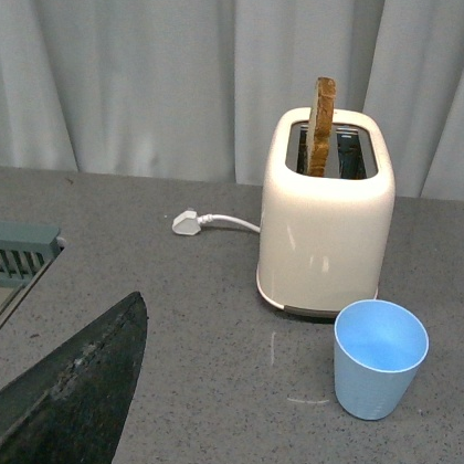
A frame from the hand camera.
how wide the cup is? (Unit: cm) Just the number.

7

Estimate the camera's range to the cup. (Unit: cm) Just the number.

41

